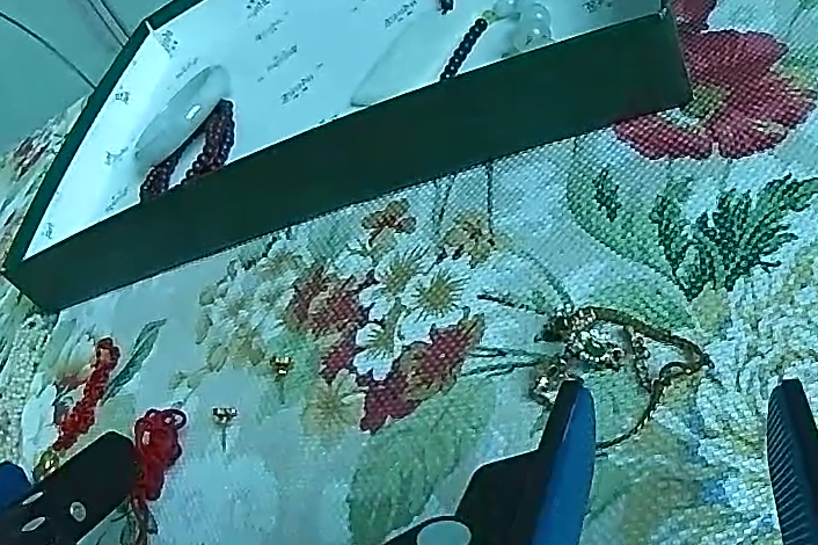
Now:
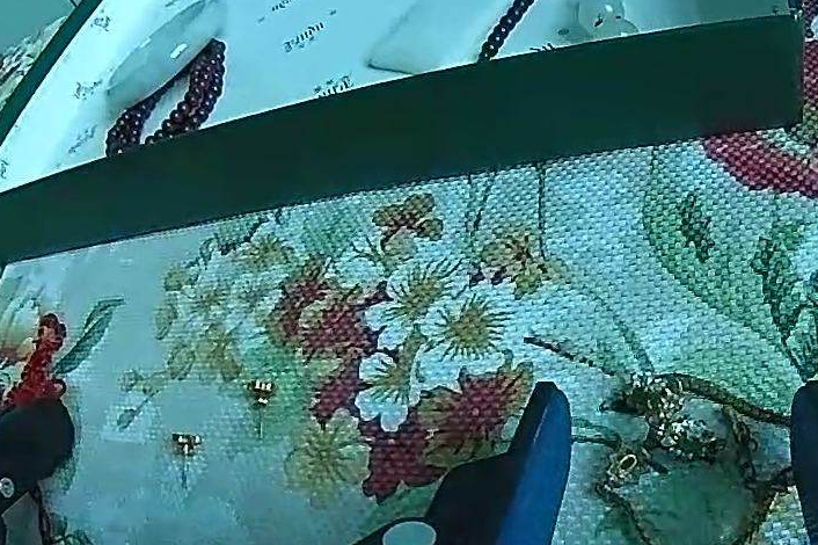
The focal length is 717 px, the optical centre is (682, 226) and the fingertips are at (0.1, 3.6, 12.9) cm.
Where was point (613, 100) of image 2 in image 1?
[534, 103]
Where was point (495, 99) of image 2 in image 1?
[443, 114]
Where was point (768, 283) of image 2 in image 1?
[663, 229]
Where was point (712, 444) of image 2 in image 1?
[615, 355]
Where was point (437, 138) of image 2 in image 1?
[406, 153]
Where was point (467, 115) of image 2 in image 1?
[424, 130]
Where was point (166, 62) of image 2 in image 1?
[183, 123]
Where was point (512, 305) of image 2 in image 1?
[469, 273]
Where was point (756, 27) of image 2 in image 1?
[636, 27]
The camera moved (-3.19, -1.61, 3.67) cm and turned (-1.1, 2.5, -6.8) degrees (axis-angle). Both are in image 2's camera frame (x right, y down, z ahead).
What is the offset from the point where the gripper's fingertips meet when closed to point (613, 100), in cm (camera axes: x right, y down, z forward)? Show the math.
Same point in image 1: (534, 103)
Lens distortion: small
Corrected for the turn = (534, 103) rotated by (1.1, -2.5, 6.8) degrees = (517, 69)
Disparity in x = 517 − 613 = -96 px
Pixels from centre = 517 − 682 = -165 px
Depth = (focal length × move right − pixels from centre × move ahead) ÷ disparity = (717 × (-3.19) − (-165) × 3.67) ÷ (-96) = (-2287.23 − (-605.55)) ÷ (-96) = -1681.68 ÷ (-96) = 17.5 cm
Right of the camera = (x − centre x) × depth ÷ focal length = (613 − 682) × 17.5 ÷ 717 = -1.7 cm
Down from the camera = (y − centre y) × depth ÷ focal length = (100 − 226) × 17.5 ÷ 717 = -3.1 cm
Offset = (right, down, depth) − fingertips = (-1.7, -3.1, 17.5) − (0.1, 3.6, 12.9) = (-1.8, -6.7, 4.6) cm
Would closing now pinch that exact spot? no
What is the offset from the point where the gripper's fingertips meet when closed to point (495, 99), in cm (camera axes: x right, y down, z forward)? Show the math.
Same point in image 1: (443, 114)
Lens distortion: too large to triangulate
Depth ≈ 16.3 cm
Right of the camera ≈ -4.4 cm
Down from the camera ≈ -3.0 cm
Offset = (right, down, depth) − fingertips = (-4.4, -3.0, 16.3) − (0.1, 3.6, 12.9) = (-4.5, -6.6, 3.4) cm
Would closing now pinch that exact spot? no
